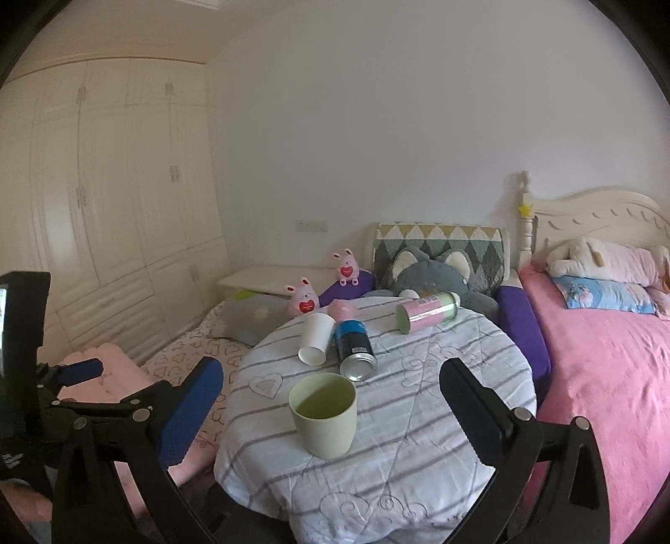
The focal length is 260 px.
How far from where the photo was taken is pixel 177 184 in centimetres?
163.5

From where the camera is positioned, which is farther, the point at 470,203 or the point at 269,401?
the point at 470,203

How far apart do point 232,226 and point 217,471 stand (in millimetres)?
1964

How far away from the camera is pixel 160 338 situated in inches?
64.65

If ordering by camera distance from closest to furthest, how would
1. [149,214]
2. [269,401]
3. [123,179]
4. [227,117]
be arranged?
1. [269,401]
2. [123,179]
3. [149,214]
4. [227,117]

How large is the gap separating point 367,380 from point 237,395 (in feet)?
0.747

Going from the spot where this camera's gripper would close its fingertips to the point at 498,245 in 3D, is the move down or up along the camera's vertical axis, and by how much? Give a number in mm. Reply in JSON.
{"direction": "up", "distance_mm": 233}

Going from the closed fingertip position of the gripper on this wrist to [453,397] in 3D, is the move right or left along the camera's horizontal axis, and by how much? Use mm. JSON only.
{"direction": "right", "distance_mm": 52}

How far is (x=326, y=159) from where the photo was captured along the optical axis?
143.3 centimetres

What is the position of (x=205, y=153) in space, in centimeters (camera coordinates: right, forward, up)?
(-105.5, 179.8, 113.7)

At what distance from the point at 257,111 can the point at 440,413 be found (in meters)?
2.010

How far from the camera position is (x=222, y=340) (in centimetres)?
134.7

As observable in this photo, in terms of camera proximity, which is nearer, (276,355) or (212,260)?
(276,355)

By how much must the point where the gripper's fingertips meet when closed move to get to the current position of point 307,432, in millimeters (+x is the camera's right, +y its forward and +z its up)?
(-27, 127, -126)

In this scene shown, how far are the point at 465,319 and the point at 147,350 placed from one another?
1990 millimetres

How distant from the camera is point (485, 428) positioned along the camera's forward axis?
69 mm

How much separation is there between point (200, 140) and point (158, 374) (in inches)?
71.72

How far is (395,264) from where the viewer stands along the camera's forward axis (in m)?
1.164

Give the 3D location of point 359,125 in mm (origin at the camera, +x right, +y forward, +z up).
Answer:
(164, 1259, 919)

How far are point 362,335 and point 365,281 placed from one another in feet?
2.537

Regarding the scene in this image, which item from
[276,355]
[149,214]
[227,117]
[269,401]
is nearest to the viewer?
[269,401]

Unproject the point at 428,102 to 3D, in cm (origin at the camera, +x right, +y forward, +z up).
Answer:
(51.2, 102.5, 96.4)

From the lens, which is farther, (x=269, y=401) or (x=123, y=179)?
(x=123, y=179)

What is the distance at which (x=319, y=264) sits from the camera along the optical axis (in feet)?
5.709

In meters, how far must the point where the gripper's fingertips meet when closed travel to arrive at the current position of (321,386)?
0.194

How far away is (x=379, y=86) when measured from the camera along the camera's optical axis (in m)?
1.106

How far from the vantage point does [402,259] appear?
115.0 cm
